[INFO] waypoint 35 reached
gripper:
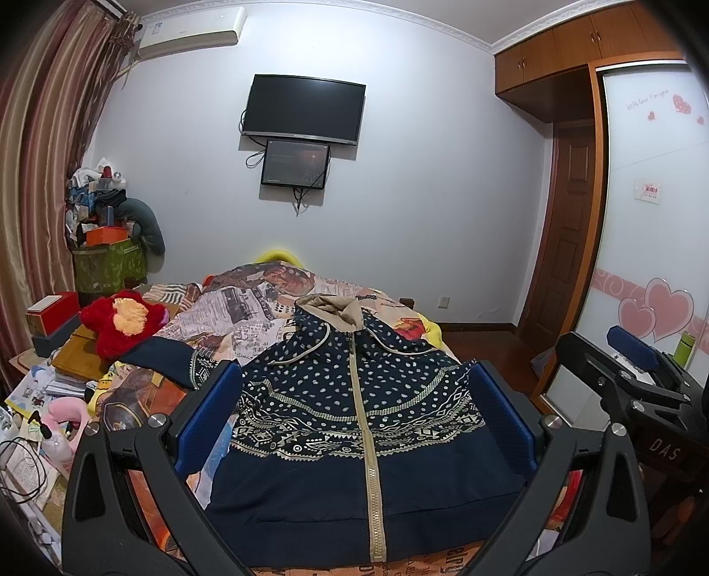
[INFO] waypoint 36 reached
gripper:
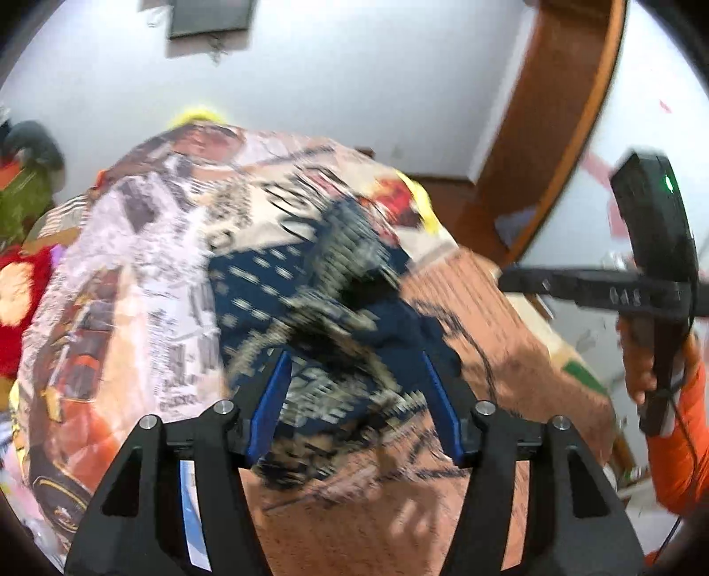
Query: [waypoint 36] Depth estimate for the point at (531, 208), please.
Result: 1.63 m
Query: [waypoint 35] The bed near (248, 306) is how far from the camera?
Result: 0.83 m
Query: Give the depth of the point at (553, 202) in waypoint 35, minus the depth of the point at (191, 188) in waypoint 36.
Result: 1.37 m
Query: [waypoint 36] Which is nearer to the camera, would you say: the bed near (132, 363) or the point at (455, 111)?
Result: the bed near (132, 363)
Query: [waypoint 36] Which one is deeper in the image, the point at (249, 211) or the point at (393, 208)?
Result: the point at (393, 208)
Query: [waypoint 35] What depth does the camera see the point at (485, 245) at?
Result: 2.01 m
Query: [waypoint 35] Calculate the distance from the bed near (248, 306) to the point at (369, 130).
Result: 1.40 m
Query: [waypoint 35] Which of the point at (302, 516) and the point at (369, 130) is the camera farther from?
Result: the point at (369, 130)
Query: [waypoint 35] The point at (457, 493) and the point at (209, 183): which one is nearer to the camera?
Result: the point at (457, 493)
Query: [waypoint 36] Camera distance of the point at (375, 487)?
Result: 0.19 m
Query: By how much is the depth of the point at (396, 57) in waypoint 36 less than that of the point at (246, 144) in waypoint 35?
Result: 0.30 m
